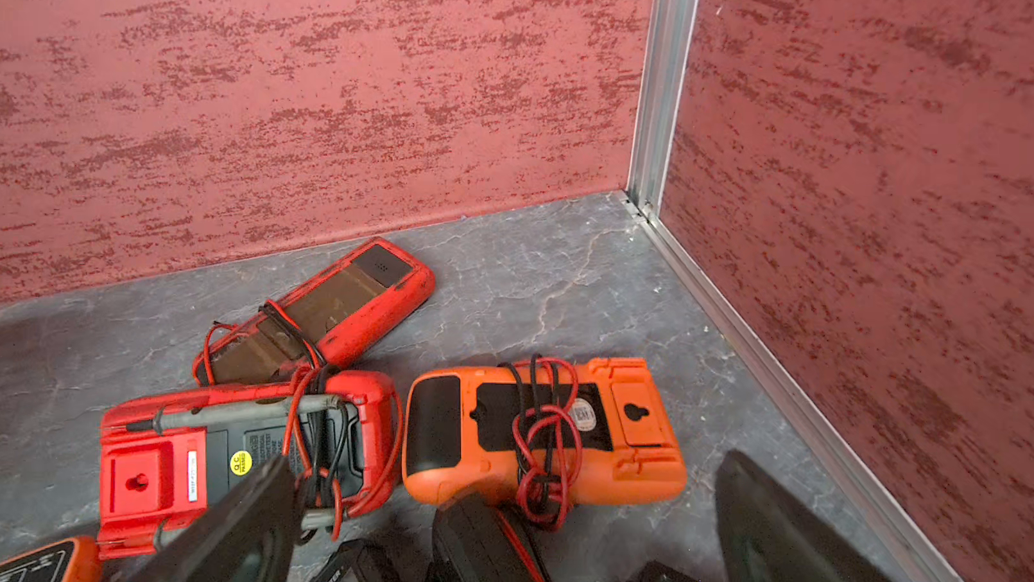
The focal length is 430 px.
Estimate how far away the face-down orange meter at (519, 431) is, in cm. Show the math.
Physical size ≈ 16.8 cm
Opposite edges: (405, 431), (673, 431)
Size in the image = 673 − 405 = 268 px
Depth = focal length × physical size ÷ size in the image = 430 × 16.8 ÷ 268 = 27.0 cm
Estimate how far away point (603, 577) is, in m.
0.247
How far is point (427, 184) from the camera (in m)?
0.511
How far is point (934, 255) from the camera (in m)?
0.259
